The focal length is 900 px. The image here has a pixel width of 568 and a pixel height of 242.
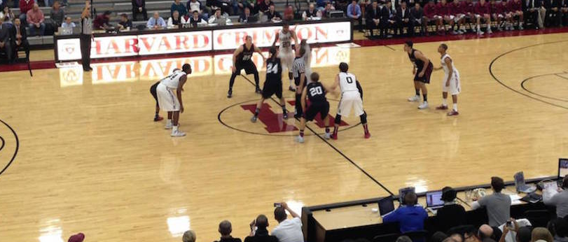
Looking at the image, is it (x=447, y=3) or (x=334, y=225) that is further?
(x=447, y=3)

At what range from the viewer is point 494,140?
16.2 meters

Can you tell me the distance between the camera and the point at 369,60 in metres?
23.9

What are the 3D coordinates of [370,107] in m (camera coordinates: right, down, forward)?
(1.81, -0.29, 18.86)

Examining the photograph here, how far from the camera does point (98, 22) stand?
25649 mm

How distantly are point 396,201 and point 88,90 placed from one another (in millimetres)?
10333

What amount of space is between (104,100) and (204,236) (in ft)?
28.1

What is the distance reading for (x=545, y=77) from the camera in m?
21.4

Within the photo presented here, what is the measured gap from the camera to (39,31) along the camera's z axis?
26.1 meters

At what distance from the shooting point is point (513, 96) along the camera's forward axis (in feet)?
64.3

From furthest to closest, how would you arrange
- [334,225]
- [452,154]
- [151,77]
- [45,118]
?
[151,77], [45,118], [452,154], [334,225]

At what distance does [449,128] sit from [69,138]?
23.6 ft

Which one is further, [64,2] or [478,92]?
[64,2]

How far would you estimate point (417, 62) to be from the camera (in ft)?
60.1

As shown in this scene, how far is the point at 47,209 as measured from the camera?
13151mm

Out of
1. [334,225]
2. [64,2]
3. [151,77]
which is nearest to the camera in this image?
[334,225]

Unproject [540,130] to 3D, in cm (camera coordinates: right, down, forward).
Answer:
(483, 18, 1680)

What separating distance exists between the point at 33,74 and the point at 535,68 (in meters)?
12.6

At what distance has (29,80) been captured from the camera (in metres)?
22.0

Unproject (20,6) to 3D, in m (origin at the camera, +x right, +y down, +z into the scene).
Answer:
(-7.70, -3.35, 26.46)

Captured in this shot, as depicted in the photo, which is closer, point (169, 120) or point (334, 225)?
point (334, 225)

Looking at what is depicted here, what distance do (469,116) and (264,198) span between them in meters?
6.25

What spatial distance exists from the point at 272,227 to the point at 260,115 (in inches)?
252
